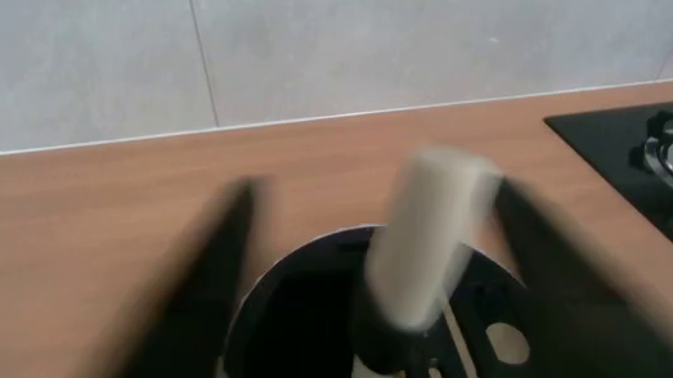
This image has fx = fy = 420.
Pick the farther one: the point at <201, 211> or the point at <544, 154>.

The point at <544, 154> is deeper.

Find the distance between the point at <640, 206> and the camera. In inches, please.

Roughly 20.0 in.

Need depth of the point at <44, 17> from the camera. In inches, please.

I'd say 18.3 in.

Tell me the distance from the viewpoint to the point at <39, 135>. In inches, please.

It's about 21.6 in away.

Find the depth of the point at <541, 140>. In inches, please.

About 24.0 in.

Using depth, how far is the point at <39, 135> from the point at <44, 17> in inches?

Around 6.3 in.

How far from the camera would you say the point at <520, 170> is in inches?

Maybe 21.8 in.

